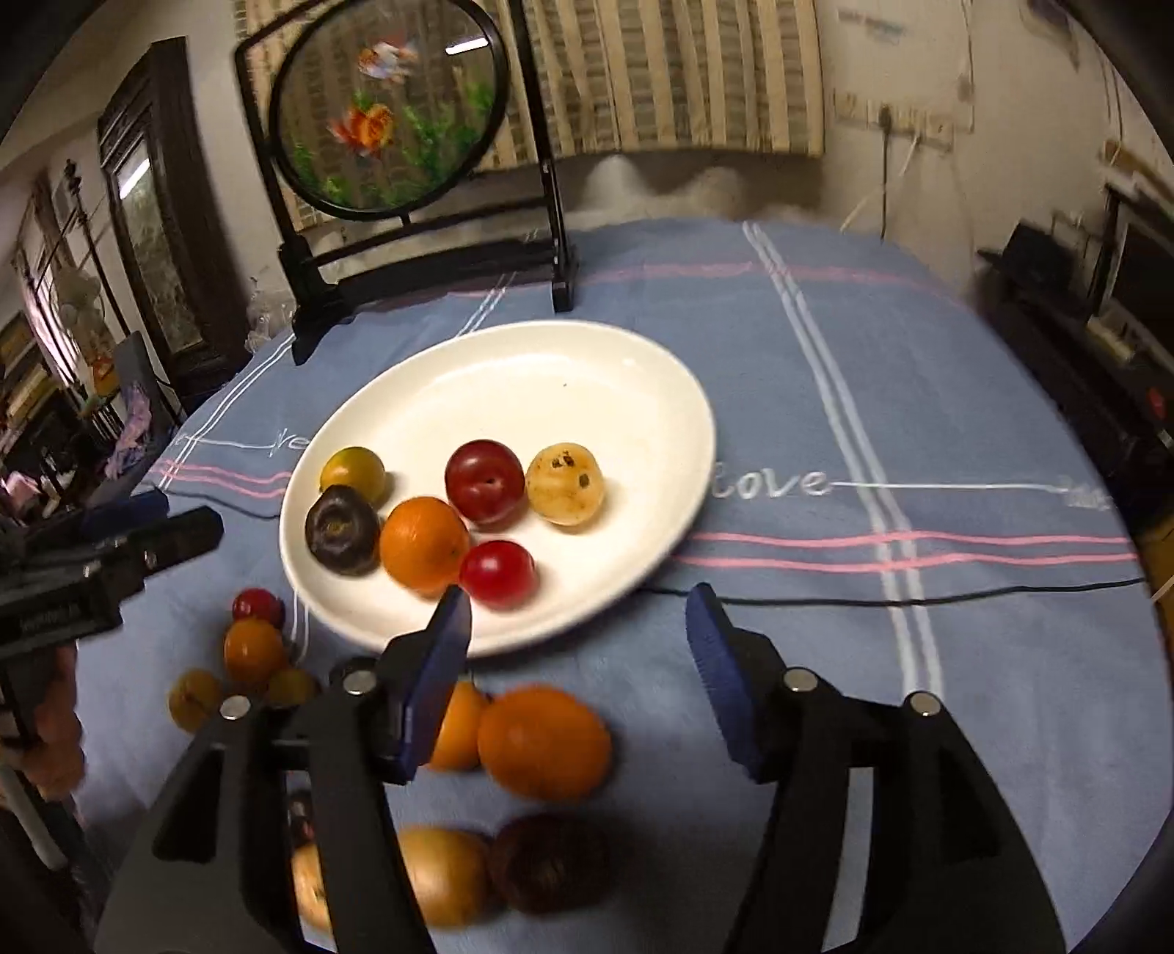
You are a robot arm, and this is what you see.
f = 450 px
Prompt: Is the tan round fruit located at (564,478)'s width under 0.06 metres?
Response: Yes

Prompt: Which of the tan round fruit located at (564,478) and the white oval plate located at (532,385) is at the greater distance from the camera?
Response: white oval plate

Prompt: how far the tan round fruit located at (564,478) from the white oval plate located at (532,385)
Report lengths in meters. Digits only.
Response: 0.132

